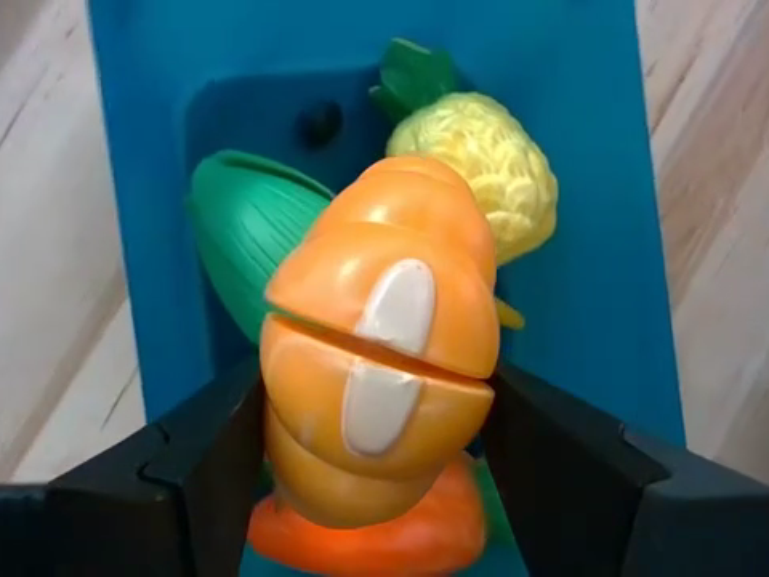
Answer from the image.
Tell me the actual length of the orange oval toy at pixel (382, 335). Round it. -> 0.06 metres
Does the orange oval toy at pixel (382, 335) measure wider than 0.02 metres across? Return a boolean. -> true
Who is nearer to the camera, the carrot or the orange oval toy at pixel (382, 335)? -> the orange oval toy
